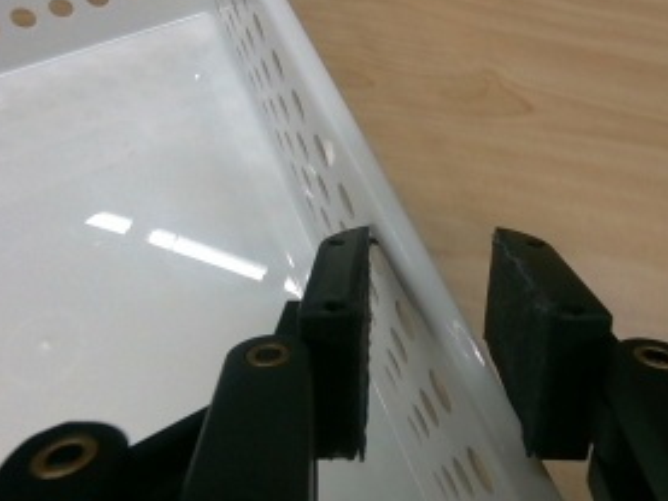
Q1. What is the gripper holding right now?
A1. Nothing, its jaws are open

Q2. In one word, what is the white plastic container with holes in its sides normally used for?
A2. Storage

Q3. What's the camera's distance to the basket wall seen at (283, 116)? [centimeters] Round it.
A3. About 18 cm from the camera.

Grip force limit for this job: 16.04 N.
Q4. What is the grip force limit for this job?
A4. 16.04 N

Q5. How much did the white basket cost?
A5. The photo can't show what the basket cost.

